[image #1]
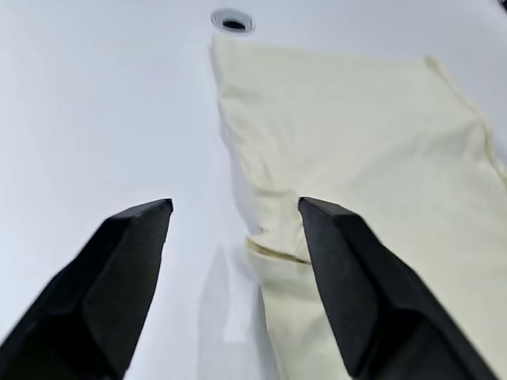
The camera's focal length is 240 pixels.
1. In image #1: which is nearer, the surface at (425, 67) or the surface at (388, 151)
surface at (388, 151)
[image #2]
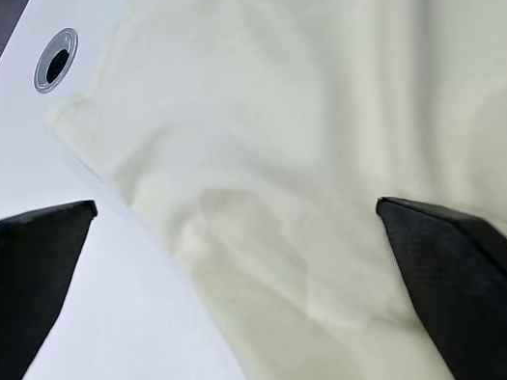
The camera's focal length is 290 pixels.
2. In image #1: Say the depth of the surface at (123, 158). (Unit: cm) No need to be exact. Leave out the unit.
19
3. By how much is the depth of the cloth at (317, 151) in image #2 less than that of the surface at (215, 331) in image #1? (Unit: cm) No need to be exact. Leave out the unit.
3
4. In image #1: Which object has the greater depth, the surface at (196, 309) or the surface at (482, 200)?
surface at (482, 200)
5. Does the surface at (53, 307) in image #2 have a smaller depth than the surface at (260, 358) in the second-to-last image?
Yes.
